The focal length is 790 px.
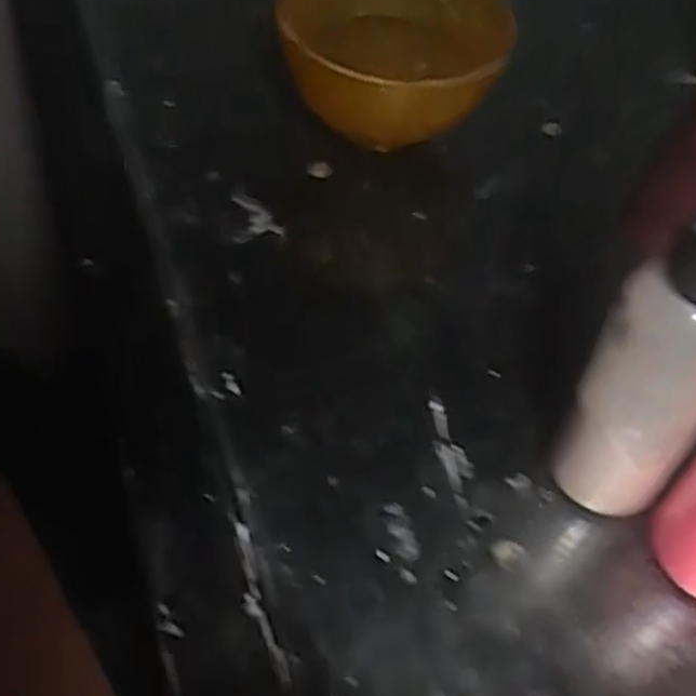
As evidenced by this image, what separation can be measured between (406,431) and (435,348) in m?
0.04

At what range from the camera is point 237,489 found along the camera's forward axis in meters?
0.28

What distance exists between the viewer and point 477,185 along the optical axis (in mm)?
386

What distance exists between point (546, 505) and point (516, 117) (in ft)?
0.71

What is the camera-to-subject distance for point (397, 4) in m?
0.39

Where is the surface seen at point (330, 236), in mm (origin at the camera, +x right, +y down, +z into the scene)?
(-8, -50, 355)

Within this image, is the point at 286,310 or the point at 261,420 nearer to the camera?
the point at 261,420

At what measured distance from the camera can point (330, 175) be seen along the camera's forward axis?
15.11 inches

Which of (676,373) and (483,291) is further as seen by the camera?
(483,291)

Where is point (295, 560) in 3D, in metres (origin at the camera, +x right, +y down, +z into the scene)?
(-0.018, 0.071, 0.269)

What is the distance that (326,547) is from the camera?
0.890 feet

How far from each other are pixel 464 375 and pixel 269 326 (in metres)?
0.08

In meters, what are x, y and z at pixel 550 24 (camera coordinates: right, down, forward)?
(0.128, -0.205, 0.497)

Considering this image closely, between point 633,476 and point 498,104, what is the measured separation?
22.8cm

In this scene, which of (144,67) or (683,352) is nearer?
(683,352)

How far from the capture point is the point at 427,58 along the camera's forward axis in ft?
1.29

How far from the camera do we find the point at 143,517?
0.27 m

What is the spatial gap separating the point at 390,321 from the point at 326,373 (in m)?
0.04

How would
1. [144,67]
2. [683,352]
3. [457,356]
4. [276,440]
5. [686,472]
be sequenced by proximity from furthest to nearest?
[144,67], [457,356], [276,440], [686,472], [683,352]

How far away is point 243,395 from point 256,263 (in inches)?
2.59

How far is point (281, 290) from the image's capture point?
335 mm

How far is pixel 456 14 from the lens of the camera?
15.18 inches

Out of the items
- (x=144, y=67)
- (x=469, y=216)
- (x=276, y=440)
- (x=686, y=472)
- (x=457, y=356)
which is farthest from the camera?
(x=144, y=67)
